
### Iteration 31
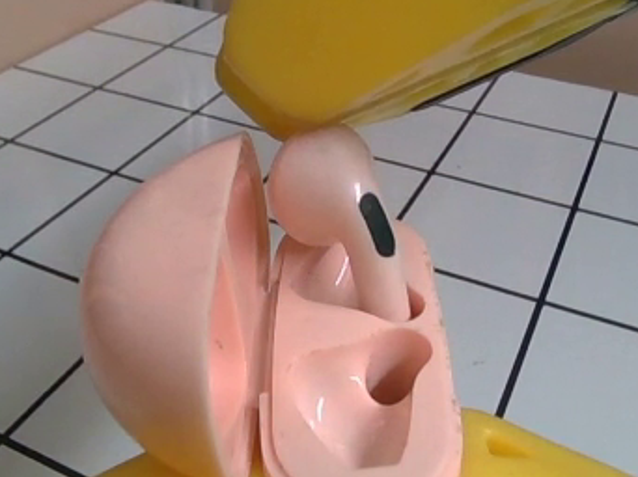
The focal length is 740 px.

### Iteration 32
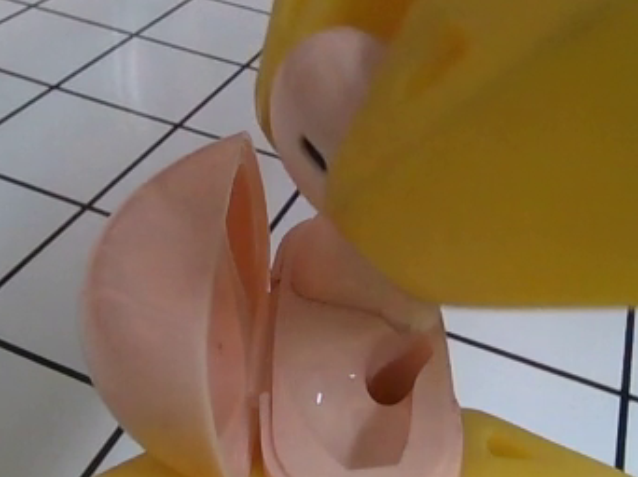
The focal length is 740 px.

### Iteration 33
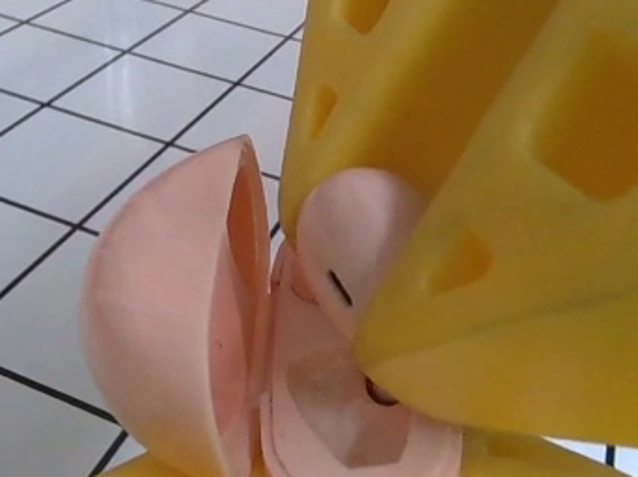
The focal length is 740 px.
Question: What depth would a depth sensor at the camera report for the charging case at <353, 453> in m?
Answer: About 0.073m

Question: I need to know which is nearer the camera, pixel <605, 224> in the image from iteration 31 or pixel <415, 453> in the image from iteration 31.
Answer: Pixel <415, 453> in the image from iteration 31

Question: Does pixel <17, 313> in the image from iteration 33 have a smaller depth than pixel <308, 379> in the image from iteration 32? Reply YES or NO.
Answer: NO

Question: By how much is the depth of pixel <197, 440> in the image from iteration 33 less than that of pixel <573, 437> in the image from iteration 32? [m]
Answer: 0.264m

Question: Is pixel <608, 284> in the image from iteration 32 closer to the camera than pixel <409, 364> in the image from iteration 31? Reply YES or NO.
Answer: YES

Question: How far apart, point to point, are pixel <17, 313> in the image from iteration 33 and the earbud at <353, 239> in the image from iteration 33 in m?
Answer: About 0.341m

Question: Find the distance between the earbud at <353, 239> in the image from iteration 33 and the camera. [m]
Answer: About 0.065m

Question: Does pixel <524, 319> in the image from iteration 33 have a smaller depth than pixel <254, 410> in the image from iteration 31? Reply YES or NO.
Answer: YES

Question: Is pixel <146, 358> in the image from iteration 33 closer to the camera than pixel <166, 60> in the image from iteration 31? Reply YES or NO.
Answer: YES

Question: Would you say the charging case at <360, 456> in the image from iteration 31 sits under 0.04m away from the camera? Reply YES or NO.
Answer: NO

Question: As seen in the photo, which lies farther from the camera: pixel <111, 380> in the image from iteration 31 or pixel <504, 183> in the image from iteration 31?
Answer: Pixel <504, 183> in the image from iteration 31

